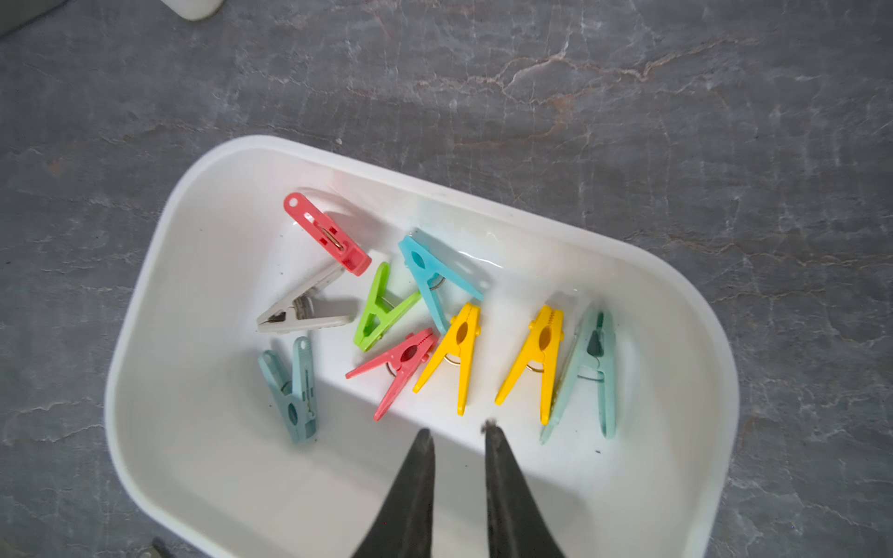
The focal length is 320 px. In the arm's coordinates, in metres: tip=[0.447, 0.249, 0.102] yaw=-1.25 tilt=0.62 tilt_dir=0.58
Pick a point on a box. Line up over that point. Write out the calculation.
Box: at (145, 300)
Spot straight below the gripper: (480, 390)
Gap right in the picture ≈ -0.148 m
Gap up in the picture ≈ 0.043 m
Picture right, in the arm's axes = (cos(yaw), sin(yaw)) = (cos(-1.25), sin(-1.25)) = (0.315, -0.949)
Picture up, in the arm's axes = (-sin(yaw), cos(yaw)) = (0.949, 0.315)
Move = gap right * picture right + gap up * picture up = -0.148 * (0.315, -0.949) + 0.043 * (0.949, 0.315) = (-0.006, 0.154) m
New position = tip + move = (0.447, 0.249) + (-0.006, 0.154) = (0.441, 0.403) m
Distance to move = sqrt((-0.006)^2 + 0.154^2) = 0.154 m
Lined up before the move (within 0.02 m)? 0.154 >= 0.02, so no
